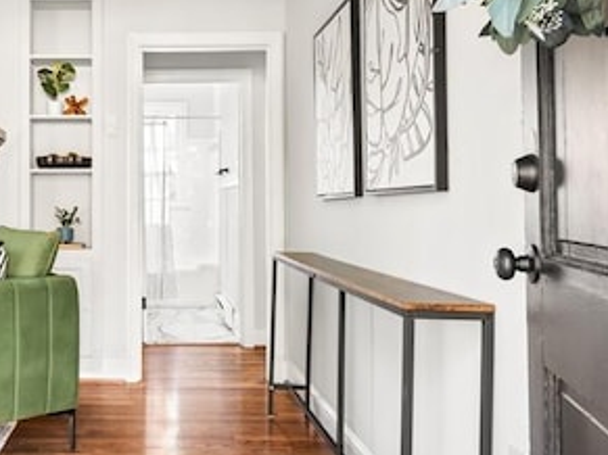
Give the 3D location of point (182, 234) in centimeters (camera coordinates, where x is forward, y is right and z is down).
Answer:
(631, -129, 8)

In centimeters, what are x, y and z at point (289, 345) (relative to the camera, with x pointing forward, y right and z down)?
(369, -11, 70)

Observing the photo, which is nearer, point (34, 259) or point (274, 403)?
point (34, 259)

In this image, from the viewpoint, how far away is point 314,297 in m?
3.11

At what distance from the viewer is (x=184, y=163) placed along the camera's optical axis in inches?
247

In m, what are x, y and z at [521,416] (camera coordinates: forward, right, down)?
(1.42, 0.44, 0.40)

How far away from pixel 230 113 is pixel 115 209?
2201 millimetres

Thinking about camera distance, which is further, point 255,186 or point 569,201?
point 255,186

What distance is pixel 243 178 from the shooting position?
15.7 ft

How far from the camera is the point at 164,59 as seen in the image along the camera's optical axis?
4.29 meters

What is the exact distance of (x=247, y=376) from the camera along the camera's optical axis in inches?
149

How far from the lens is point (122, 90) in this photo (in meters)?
3.65

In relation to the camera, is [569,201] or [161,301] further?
[161,301]

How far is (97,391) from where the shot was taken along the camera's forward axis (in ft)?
11.0

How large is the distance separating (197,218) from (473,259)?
497 centimetres

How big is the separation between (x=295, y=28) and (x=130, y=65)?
3.31 ft

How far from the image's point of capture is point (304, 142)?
340 centimetres

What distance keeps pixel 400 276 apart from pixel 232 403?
5.15 ft

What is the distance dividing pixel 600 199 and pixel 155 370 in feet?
11.2

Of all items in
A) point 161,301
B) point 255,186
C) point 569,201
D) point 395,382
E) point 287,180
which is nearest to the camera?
point 569,201

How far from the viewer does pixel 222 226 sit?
603 cm

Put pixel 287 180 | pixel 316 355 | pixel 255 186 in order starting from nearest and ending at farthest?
pixel 316 355 → pixel 287 180 → pixel 255 186

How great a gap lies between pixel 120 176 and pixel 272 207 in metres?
0.96
